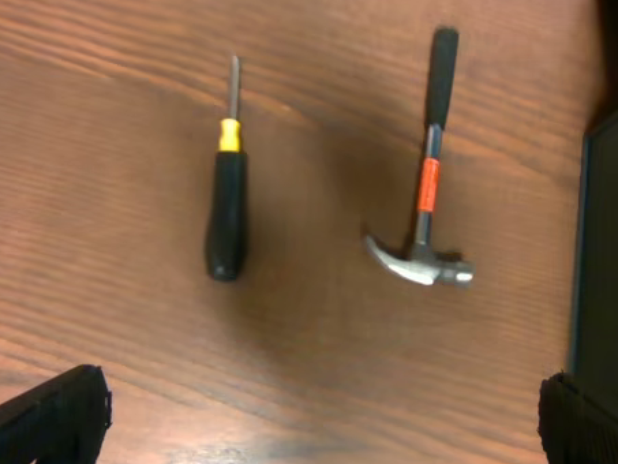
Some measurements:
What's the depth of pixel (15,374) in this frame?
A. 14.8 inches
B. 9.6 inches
B
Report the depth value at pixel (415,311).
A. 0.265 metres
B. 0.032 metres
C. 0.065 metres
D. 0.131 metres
A
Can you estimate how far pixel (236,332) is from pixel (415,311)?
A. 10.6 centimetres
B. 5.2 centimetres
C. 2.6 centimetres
A
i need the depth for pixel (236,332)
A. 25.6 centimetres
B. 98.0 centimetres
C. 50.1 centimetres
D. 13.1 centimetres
A
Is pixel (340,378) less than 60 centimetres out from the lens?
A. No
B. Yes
B
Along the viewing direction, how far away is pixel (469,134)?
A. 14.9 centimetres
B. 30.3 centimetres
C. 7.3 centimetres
B
